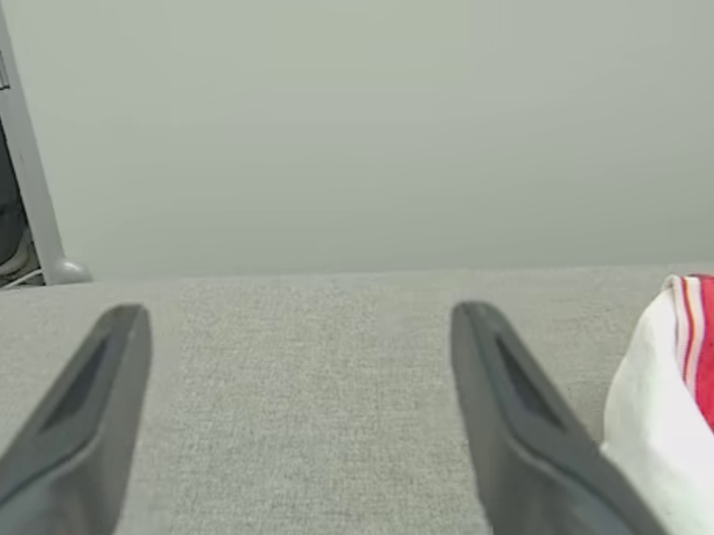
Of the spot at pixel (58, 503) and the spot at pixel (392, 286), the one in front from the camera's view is the spot at pixel (58, 503).
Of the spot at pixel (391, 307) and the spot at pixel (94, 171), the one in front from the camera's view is the spot at pixel (391, 307).
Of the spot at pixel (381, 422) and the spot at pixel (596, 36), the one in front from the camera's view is the spot at pixel (381, 422).
